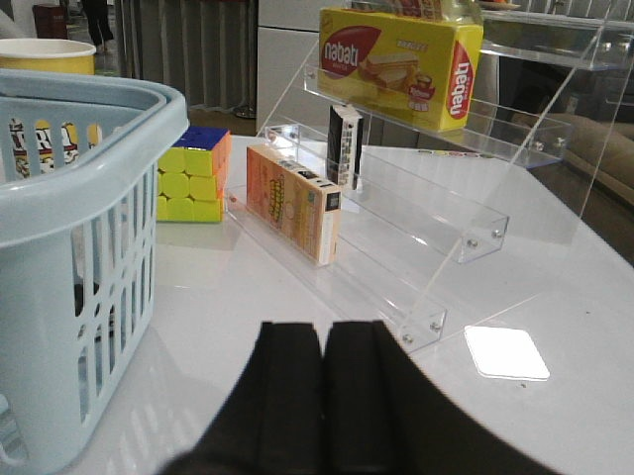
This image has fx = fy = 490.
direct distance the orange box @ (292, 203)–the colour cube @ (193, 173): 12.0 centimetres
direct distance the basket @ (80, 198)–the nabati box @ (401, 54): 35.2 centimetres
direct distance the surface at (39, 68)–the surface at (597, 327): 58.4 centimetres
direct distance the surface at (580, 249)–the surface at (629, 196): 64.0 centimetres
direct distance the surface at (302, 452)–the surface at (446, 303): 40.6 centimetres
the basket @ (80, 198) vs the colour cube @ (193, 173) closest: The basket
